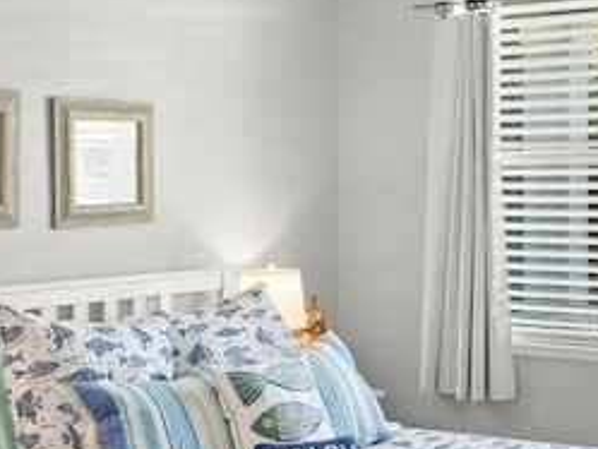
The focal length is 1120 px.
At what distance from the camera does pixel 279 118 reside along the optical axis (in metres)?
4.52

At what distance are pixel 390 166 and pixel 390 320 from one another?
64 cm

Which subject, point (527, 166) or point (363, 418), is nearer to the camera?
point (363, 418)

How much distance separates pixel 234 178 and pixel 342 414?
1277mm

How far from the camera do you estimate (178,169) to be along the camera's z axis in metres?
4.08

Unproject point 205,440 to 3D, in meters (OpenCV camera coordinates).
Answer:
(-0.22, 0.53, 2.85)

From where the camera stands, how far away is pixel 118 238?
12.7 feet

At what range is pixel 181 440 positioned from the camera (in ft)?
9.26

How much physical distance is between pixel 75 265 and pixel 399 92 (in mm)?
1584

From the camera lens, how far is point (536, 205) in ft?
14.1

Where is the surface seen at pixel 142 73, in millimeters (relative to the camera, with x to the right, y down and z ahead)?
(-522, -517, 3937)

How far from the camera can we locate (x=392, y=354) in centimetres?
472

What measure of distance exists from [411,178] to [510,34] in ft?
2.38

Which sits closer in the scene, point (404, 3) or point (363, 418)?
point (363, 418)

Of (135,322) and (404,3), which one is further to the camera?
(404,3)

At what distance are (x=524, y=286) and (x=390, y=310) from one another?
63 cm

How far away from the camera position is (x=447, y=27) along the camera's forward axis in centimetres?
442

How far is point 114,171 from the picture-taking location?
3834 mm

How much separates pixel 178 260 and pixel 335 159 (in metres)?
1.01

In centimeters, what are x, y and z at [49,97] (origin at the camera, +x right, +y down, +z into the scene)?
(-76, -40, 363)

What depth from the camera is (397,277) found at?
15.4ft
